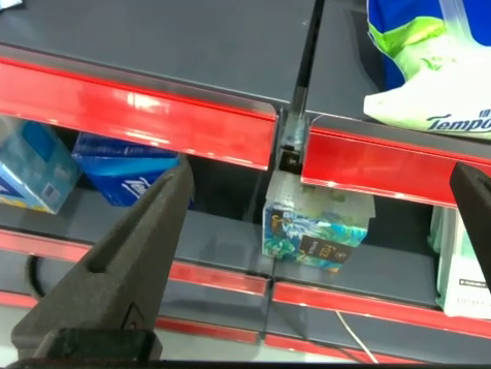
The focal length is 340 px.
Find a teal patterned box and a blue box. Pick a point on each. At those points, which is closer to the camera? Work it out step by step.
Teal patterned box: pixel (317, 217), depth ≈ 42.6 cm
Blue box: pixel (21, 166), depth ≈ 49.8 cm
Compare the depths: 42.6 < 49.8
Answer: teal patterned box
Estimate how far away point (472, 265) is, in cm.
55.0
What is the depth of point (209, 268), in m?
0.582
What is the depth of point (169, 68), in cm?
22.9
